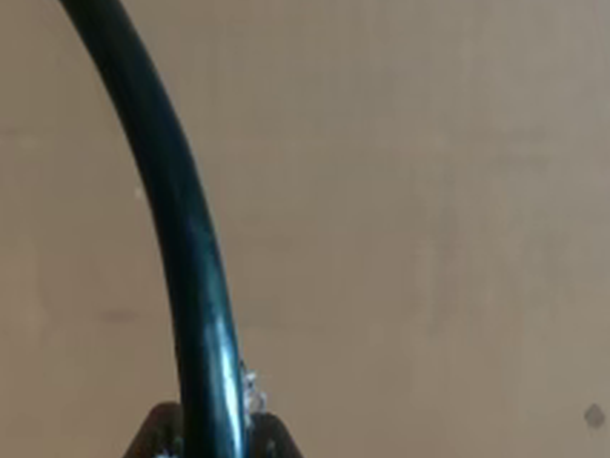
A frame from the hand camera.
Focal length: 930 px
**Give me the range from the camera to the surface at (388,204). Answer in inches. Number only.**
23.8

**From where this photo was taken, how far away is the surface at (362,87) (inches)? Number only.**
22.8

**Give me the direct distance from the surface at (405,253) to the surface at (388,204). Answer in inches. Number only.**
1.4

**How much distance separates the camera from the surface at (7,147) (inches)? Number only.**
26.0

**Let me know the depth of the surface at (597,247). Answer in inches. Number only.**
23.0

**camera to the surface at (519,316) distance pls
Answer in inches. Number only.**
24.2

